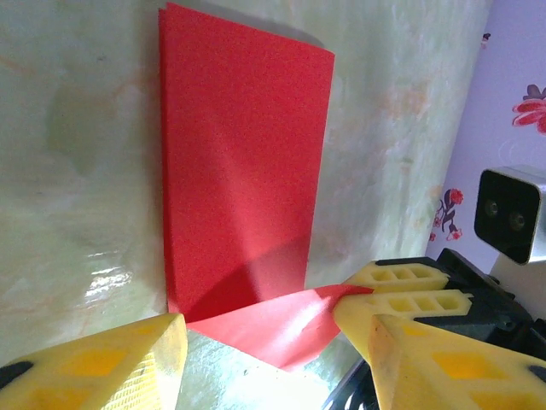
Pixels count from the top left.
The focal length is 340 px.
Input: Estimate the distance from the camera to pixel [482, 27]. Use centimetres.
Output: ~54.6 cm
Input: Please tell me the depth of pixel [199, 55] as seen from the camera. Use centimetres.
Output: ~10.3 cm
Input: what is distance of pixel [84, 371] to the camera
Use centimetres.
Output: ~6.8 cm
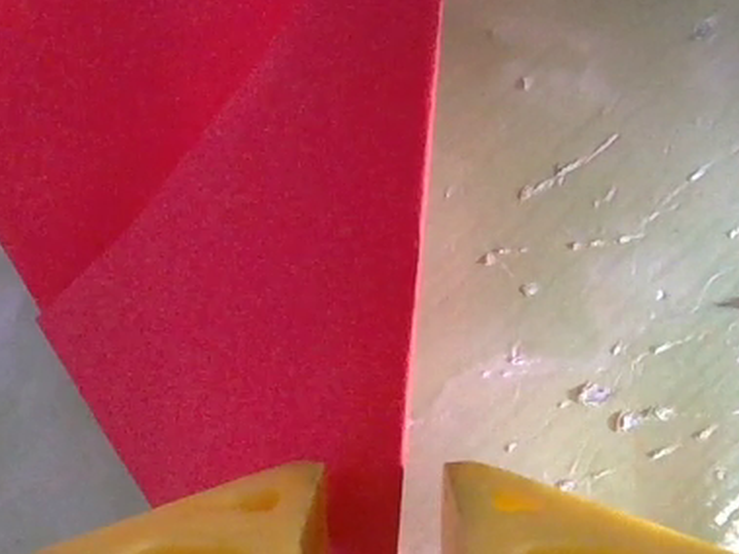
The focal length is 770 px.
Input: Estimate the distance from the camera to pixel [110, 235]. Use centimetres.
Output: ~12.2 cm
Input: Please tell me the depth of pixel [394, 32] as seen from the camera. Use centimetres.
Output: ~10.4 cm
Input: what is distance of pixel [519, 502] to the camera
Use centimetres.
Output: ~8.1 cm
